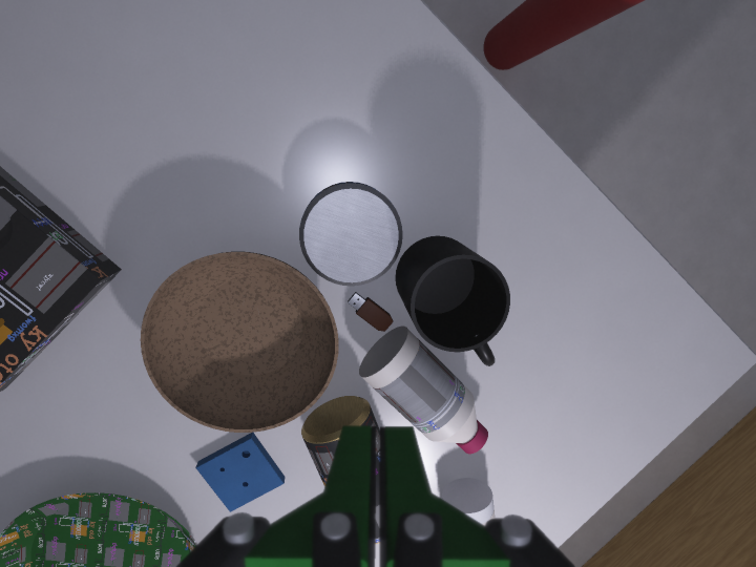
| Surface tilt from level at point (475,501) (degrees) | 90 |
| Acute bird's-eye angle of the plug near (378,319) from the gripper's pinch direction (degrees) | 40 |
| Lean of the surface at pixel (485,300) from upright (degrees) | 0 |
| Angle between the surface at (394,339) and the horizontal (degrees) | 90 |
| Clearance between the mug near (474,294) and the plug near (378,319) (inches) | 0.7 |
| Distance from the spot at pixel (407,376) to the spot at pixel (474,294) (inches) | 3.8 |
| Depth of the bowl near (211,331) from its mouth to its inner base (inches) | 1.8 |
